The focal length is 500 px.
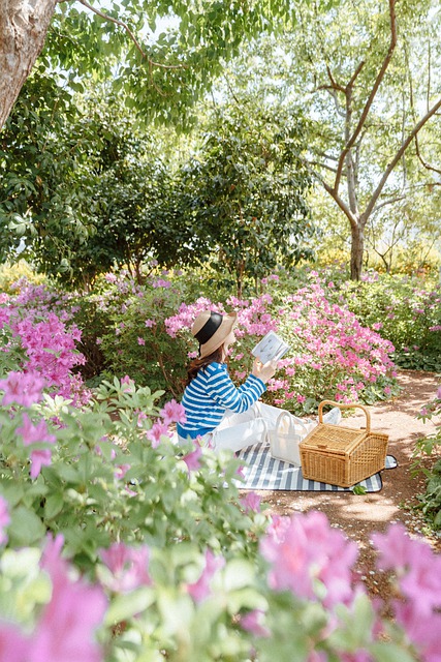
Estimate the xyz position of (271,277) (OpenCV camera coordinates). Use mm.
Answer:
(635, -668, 6277)

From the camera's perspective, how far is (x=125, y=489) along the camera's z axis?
1.06 meters

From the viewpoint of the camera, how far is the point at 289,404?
5.50 m

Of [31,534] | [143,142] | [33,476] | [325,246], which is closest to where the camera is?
[31,534]

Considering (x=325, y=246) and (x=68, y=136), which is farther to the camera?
(x=325, y=246)

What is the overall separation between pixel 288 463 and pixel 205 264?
14.4ft

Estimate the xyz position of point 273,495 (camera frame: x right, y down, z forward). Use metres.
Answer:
(0.38, 1.19, 3.62)

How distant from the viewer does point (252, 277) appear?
23.0 ft

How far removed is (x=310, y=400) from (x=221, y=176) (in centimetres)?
299

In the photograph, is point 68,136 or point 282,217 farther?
point 282,217

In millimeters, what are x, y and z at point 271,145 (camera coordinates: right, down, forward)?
(661, -2421, 6531)

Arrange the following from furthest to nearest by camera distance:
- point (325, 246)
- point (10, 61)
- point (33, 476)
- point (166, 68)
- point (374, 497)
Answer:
point (325, 246) > point (166, 68) > point (374, 497) > point (10, 61) > point (33, 476)

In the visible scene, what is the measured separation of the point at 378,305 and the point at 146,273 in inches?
159

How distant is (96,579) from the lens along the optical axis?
2.85ft

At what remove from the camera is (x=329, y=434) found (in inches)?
155

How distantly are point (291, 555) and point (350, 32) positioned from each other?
421 inches

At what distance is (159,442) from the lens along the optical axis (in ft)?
3.70

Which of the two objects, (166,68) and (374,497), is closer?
(374,497)

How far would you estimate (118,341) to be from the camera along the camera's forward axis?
19.4 ft

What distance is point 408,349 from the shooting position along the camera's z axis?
7.86 m

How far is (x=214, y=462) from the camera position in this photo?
1119mm

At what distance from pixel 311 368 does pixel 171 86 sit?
338 centimetres

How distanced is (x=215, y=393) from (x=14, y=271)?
16.6 m
